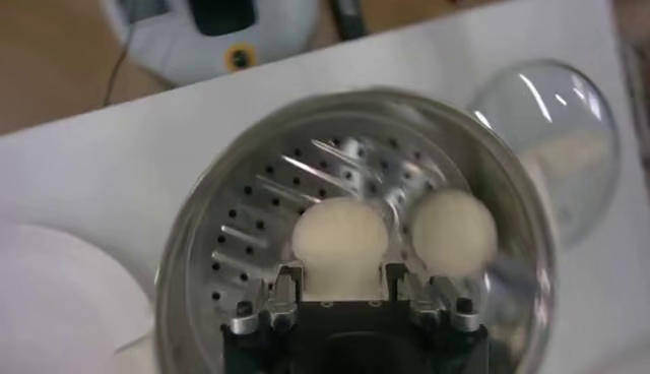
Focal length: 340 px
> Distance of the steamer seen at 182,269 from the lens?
It's roughly 24.0 centimeters from the lens.
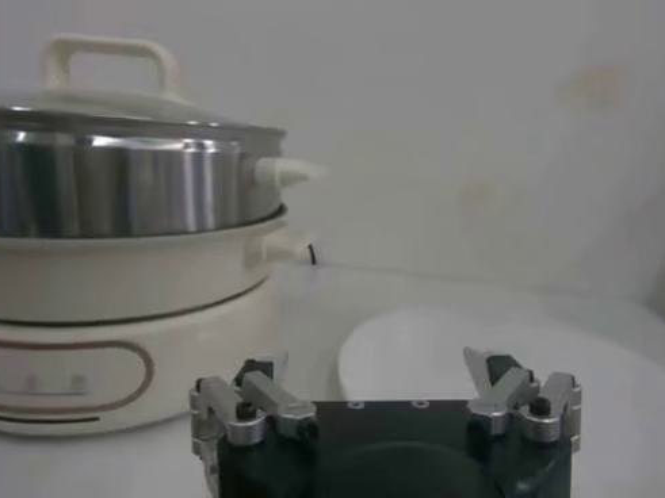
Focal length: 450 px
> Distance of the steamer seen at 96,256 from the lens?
It's roughly 28.4 centimeters from the lens.
